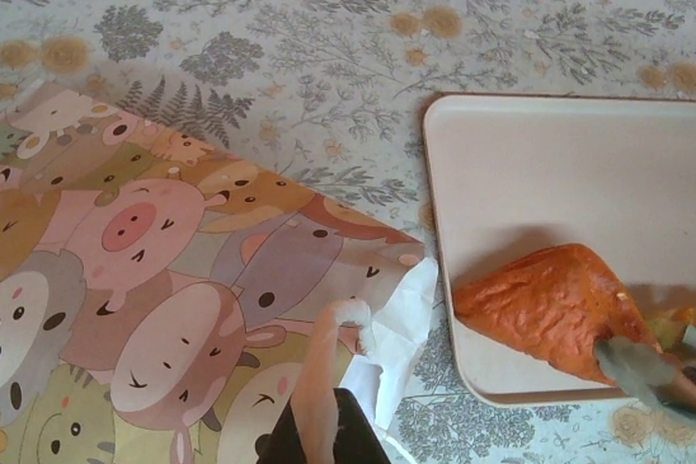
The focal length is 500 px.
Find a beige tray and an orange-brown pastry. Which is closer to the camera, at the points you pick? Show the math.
Beige tray: at (614, 177), depth ≈ 45.1 cm
Orange-brown pastry: at (555, 299), depth ≈ 36.0 cm
Comparison: 36.0 < 45.1
Closer to the camera: orange-brown pastry
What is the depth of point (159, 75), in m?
0.435
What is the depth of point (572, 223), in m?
0.430
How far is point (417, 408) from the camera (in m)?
0.366
